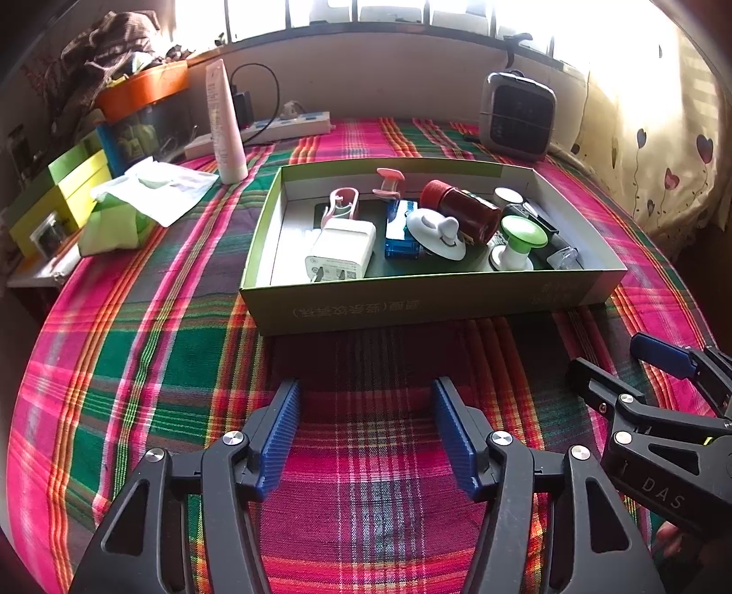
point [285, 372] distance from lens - 13 cm
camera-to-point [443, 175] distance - 22 cm
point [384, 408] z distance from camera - 12 cm
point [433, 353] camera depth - 14 cm
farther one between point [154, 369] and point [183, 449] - point [154, 369]
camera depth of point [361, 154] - 30 cm
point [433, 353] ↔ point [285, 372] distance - 7 cm
